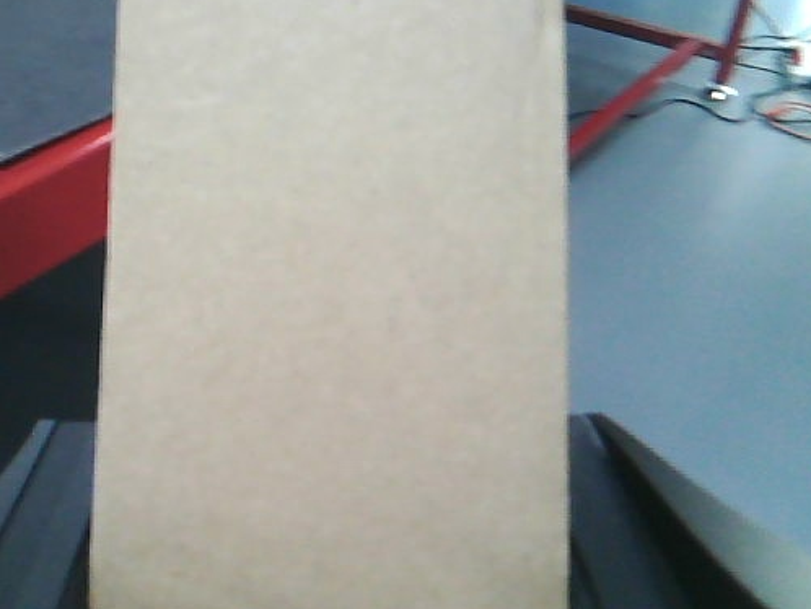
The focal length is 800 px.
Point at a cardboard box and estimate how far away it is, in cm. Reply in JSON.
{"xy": [336, 297], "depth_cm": 8.3}
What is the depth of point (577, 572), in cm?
8.3
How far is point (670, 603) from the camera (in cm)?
7.7
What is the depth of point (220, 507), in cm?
8.2
